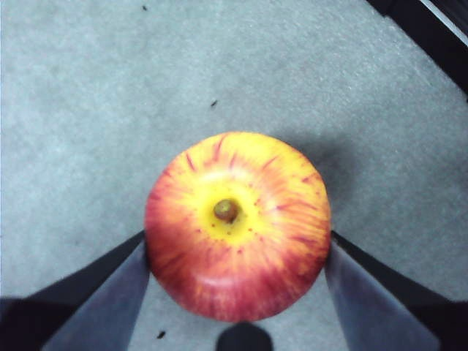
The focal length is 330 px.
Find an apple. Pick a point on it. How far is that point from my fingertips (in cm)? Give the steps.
Where the fingertips would meet: at (239, 238), depth ~ 13.4 cm
Apple: at (238, 212), depth ~ 10.7 cm
Ahead = object depth - fingertip depth = 10.7 - 13.4 = -2.7 cm
Right of the fingertips ~ 0.0 cm
Down from the fingertips ~ -1.4 cm
Distance = sqrt(ahead**2 + right**2 + down**2) = sqrt((-2.7)**2 + 0.0**2 + (-1.4)**2) = 3.0 cm
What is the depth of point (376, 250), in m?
0.164
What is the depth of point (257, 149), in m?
0.112
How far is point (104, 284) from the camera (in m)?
0.088
